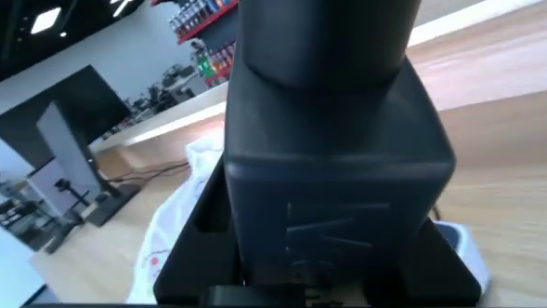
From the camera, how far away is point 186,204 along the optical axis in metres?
0.468

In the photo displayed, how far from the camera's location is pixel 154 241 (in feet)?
1.399

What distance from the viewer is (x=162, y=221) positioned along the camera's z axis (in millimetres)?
441

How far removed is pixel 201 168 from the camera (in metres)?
0.486

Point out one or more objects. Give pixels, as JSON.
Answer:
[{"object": "bag", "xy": [175, 229]}]
